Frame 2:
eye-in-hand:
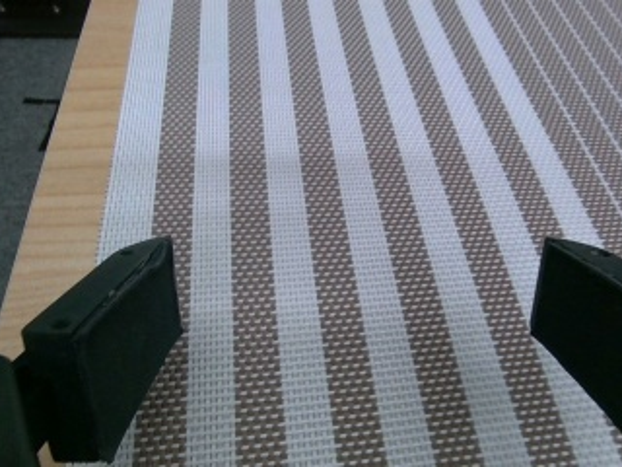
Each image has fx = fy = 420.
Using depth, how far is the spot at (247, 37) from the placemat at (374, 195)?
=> Around 8.7 centimeters
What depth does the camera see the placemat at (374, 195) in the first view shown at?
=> Around 13.4 centimeters
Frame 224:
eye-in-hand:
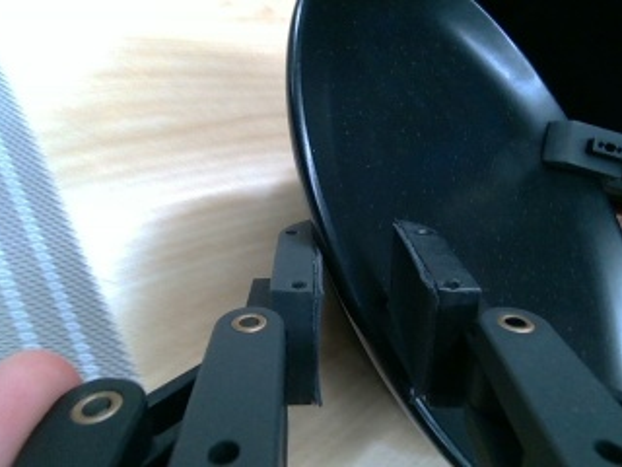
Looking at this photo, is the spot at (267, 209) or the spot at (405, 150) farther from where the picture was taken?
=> The spot at (267, 209)
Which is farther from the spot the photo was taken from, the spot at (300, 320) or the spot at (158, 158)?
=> The spot at (158, 158)
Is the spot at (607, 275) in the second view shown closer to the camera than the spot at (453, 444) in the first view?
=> No
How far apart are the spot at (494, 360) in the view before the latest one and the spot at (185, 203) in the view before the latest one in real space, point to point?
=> Around 9.8 centimeters
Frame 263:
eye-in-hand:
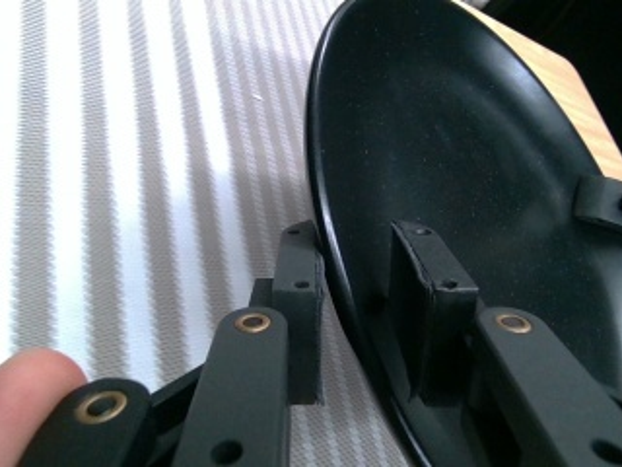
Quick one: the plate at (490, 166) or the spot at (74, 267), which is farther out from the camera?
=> The plate at (490, 166)
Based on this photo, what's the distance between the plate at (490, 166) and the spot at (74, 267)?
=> Around 18.8 centimeters
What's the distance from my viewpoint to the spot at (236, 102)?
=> Around 23.6 centimeters
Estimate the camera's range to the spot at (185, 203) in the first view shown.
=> Around 12.9 centimeters
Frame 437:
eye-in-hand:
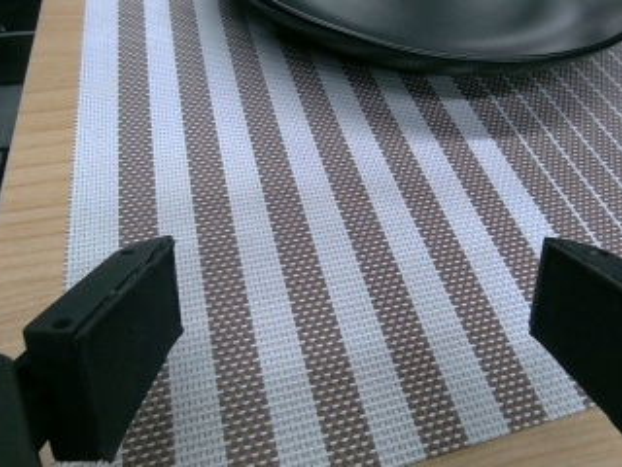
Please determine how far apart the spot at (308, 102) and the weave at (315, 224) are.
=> Around 5.8 centimeters
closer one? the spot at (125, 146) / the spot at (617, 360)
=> The spot at (617, 360)
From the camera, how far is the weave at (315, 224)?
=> Around 13.5 centimeters
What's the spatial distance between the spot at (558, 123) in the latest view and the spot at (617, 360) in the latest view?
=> Around 12.9 centimeters
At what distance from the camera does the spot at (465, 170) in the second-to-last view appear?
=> Around 19.4 centimeters
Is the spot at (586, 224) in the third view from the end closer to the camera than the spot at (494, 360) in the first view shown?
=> No
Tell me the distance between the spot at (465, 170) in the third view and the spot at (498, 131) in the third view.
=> Around 3.9 centimeters
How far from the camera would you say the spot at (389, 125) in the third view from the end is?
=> Around 17.4 centimeters
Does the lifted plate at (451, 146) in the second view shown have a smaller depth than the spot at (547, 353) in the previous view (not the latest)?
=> No
